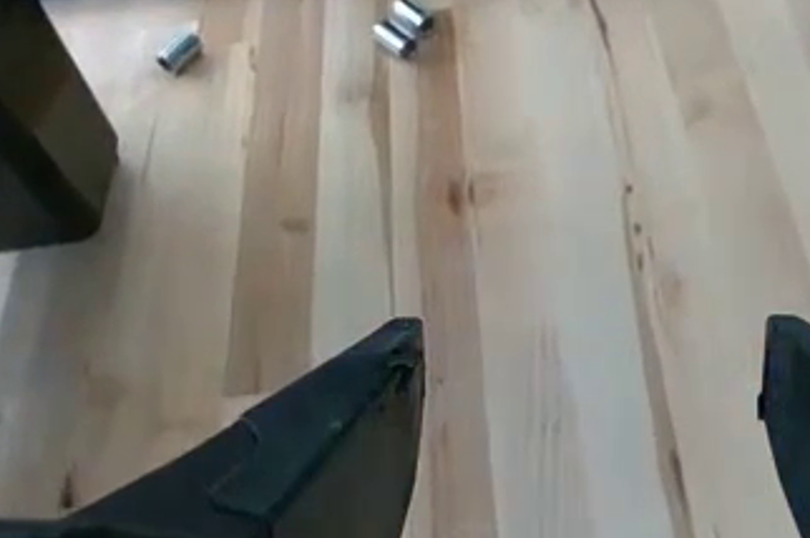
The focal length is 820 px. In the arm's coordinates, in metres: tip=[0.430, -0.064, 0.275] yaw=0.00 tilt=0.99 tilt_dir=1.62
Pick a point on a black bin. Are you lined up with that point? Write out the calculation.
Black bin: pixel (36, 106)
Where the gripper would land if lowered straight down: below the picture
Gap right in the picture ≈ -0.254 m
Gap up in the picture ≈ 0.215 m
Picture right, in the arm's axes = (cos(yaw), sin(yaw)) = (cos(0.00), sin(0.00)) = (1.000, 0.000)
Picture up, in the arm's axes = (-sin(yaw), cos(yaw)) = (0.000, 1.000)
Move = gap right × picture right + gap up × picture up = -0.254 × (1.000, 0.000) + 0.215 × (0.000, 1.000) = (-0.254, 0.215) m
New position = tip + move = (0.430, -0.064) + (-0.254, 0.215) = (0.176, 0.151) m
Length of the move = √((-0.254)² + 0.215²) = 0.333 m
Lined up (within 0.02 m)? 0.333 ≥ 0.02, so no
